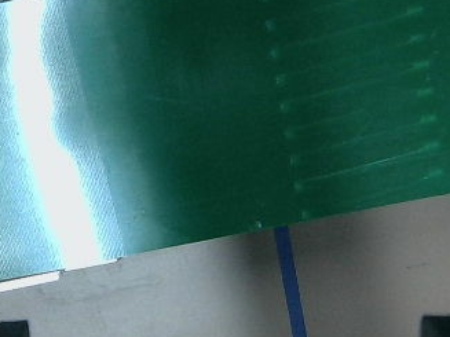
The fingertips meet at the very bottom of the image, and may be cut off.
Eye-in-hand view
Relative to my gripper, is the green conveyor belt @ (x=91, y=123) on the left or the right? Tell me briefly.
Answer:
left
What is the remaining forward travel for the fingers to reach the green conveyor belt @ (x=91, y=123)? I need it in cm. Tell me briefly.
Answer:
Close to 18.6cm.
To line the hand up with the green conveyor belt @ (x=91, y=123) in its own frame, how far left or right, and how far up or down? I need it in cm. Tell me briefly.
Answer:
The gripper should go 5.5cm to the left and 2.8cm up.
